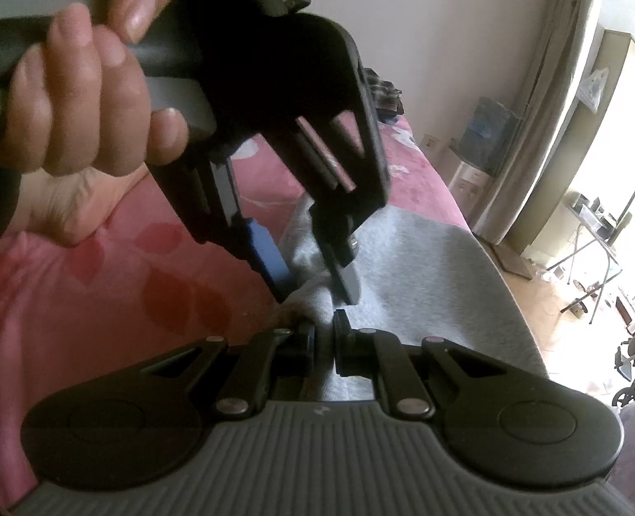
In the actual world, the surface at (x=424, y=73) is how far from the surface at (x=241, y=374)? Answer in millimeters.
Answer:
1705 millimeters
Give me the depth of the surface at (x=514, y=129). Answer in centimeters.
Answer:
128.7 centimeters
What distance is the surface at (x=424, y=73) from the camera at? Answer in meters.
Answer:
1.326 meters
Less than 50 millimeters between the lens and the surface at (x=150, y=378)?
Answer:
no
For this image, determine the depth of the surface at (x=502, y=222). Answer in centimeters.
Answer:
146.8 centimeters
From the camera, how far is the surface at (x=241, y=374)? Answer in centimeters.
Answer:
6.9 centimeters
